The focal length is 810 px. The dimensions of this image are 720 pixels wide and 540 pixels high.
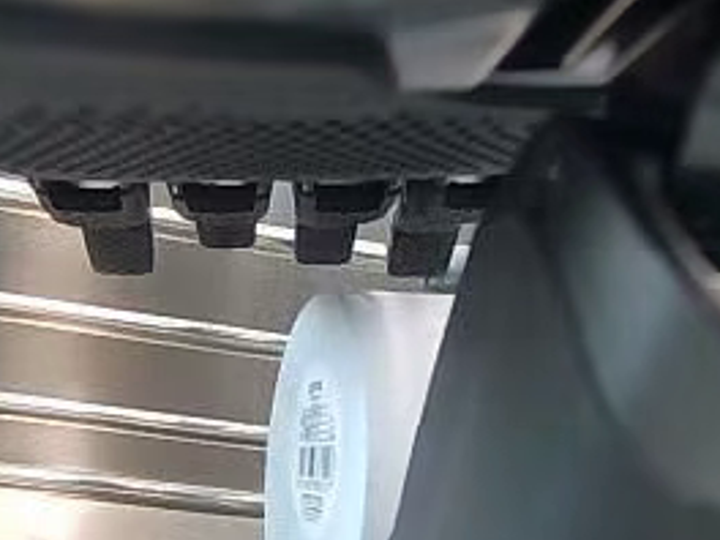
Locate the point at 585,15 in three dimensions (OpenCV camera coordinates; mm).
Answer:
(13, -15, 55)

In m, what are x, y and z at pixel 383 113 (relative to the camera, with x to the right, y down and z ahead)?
(0.002, -0.011, 0.064)

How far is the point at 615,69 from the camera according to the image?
0.060m

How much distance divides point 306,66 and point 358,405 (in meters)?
0.060

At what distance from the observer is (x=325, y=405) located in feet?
0.388

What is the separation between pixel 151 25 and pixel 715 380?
0.127ft

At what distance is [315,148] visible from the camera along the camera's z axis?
0.073 meters

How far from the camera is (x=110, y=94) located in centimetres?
5.8

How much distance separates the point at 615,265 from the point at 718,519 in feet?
0.052

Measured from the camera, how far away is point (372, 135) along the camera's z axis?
0.069 meters

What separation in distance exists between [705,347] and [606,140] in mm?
17

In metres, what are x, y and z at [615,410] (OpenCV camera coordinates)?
(0.015, 0.008, 0.049)

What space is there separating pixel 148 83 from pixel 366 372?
0.197 feet

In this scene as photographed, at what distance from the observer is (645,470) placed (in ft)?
0.158

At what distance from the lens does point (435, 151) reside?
2.90 inches

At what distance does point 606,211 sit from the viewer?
0.173 feet

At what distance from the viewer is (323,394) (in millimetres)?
120
